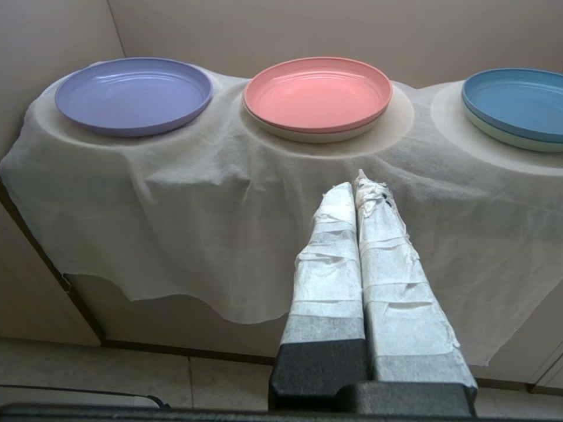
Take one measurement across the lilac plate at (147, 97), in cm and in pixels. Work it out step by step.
Real span ≈ 19.6 cm
Opposite edges: (55, 97), (211, 97)
Span in pixels = 211 - 55 = 156 px
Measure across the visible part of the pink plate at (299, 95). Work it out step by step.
Real span ≈ 19.7 cm
Opposite edges: (244, 95), (391, 95)
Span in pixels = 391 - 244 = 147 px
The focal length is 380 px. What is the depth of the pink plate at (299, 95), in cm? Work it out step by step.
Depth = focal length * real span / span in pixels = 380 * 19.7 / 147 = 50.9 cm
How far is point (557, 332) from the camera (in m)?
0.618
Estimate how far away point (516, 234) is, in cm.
46.5
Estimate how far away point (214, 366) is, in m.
0.752
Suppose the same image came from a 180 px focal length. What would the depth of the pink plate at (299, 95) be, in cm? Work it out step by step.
Depth = focal length * real span / span in pixels = 180 * 19.7 / 147 = 24.1 cm
